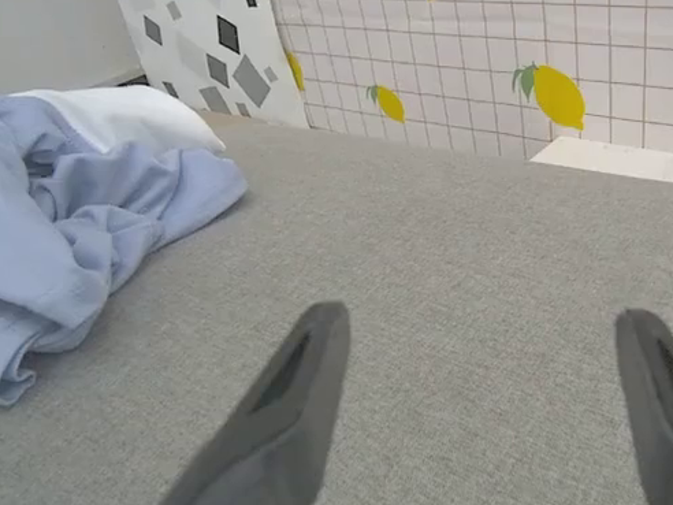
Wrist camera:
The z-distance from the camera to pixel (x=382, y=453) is 0.24m.
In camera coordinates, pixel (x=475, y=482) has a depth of 0.22m.
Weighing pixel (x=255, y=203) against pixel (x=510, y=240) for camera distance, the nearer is pixel (x=510, y=240).
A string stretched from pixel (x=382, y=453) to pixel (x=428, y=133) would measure 0.98m.
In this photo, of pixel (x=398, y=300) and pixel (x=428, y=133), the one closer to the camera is pixel (x=398, y=300).
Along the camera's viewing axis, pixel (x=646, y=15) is 0.80m out.
